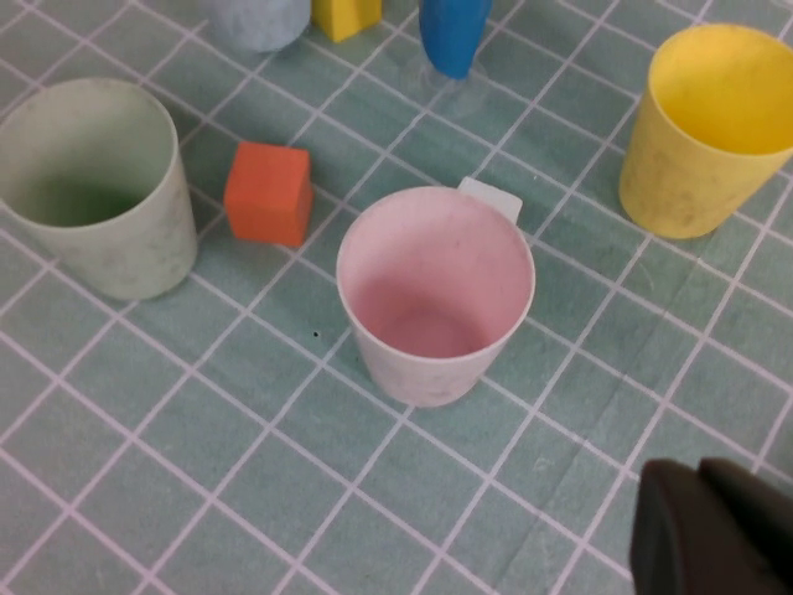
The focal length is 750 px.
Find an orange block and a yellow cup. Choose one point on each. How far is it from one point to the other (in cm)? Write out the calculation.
Orange block: pixel (268, 198), depth ≈ 37.5 cm
Yellow cup: pixel (714, 123), depth ≈ 40.4 cm
Difference across the image ≈ 23.8 cm
Depth difference = 40.4 − 37.5 = 2.9 cm
Total distance = √(difference across the image² + depth difference²) = √(23.8² + 2.9²) = 24.0 cm
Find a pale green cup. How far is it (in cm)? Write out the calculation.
Pixel: (92, 172)
Edges: (71, 82), (114, 296)
Size in pixels = √((114 − 71)² + (296 − 82)²) = 218 px
True size ≈ 10.3 cm
Depth = focal length × true size / size in pixels = 750 × 10.3 / 218 = 35.4 cm
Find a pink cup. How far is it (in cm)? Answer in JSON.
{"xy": [436, 269], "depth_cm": 35.9}
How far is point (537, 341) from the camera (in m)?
0.389
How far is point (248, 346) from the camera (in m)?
0.382
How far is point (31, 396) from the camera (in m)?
0.367
